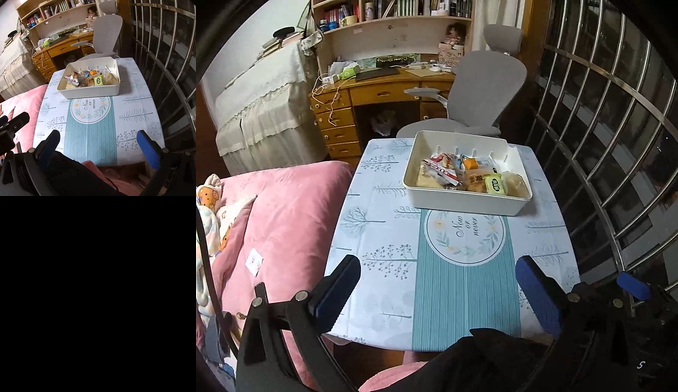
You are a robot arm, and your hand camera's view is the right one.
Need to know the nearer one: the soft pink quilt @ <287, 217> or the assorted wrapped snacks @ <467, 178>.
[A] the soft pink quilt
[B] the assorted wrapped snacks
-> [B] the assorted wrapped snacks
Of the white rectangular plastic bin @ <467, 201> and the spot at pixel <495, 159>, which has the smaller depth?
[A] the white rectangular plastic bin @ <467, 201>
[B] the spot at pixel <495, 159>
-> [A] the white rectangular plastic bin @ <467, 201>
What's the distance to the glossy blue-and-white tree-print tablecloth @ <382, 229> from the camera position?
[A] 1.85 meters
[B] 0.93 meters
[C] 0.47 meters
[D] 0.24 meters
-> [C] 0.47 meters
